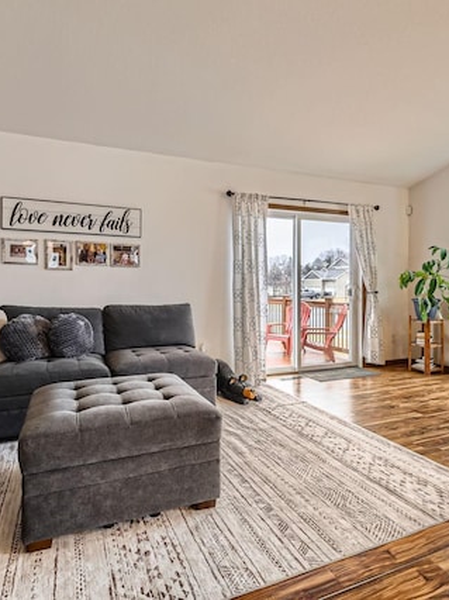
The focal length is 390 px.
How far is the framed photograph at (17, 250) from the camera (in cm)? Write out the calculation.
Edge pixels: (0, 251), (38, 251)
True size ≈ 33.5 cm
Size in pixels = 38 − 0 = 38 px
Depth = focal length × true size / size in pixels = 390 × 33.5 / 38 = 343.8 cm
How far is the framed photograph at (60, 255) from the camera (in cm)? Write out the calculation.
Edge pixels: (58, 240), (58, 270)
True size ≈ 26.5 cm
Size in pixels = 270 − 240 = 30 px
Depth = focal length × true size / size in pixels = 390 × 26.5 / 30 = 344.5 cm
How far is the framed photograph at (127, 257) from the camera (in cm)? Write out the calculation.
Edge pixels: (110, 255), (140, 255)
True size ≈ 29.2 cm
Size in pixels = 140 − 110 = 30 px
Depth = focal length × true size / size in pixels = 390 × 29.2 / 30 = 379.6 cm
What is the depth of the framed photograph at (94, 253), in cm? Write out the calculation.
Edge pixels: (75, 253), (108, 253)
True size ≈ 30.7 cm
Size in pixels = 108 − 75 = 33 px
Depth = focal length × true size / size in pixels = 390 × 30.7 / 33 = 362.8 cm
